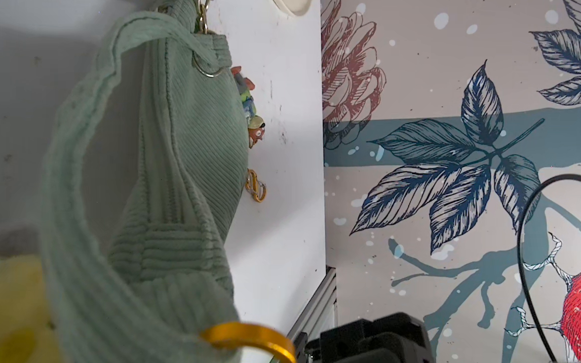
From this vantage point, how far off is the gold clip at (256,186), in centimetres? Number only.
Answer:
41
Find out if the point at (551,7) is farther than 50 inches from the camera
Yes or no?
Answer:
no
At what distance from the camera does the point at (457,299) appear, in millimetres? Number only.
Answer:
687
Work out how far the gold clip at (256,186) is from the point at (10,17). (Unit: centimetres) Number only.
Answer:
27
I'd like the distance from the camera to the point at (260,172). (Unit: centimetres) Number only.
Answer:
42
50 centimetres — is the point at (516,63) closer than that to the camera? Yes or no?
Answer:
no
